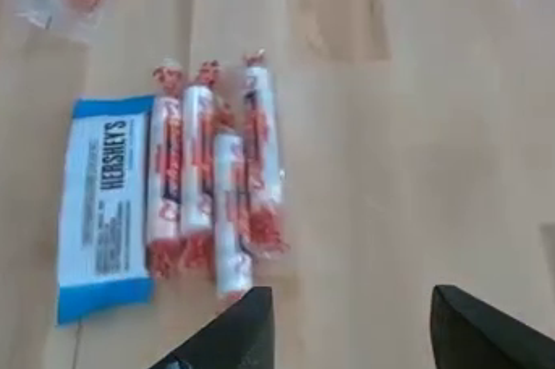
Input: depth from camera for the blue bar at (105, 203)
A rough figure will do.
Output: 8 inches
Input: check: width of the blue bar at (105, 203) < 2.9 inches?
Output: Yes
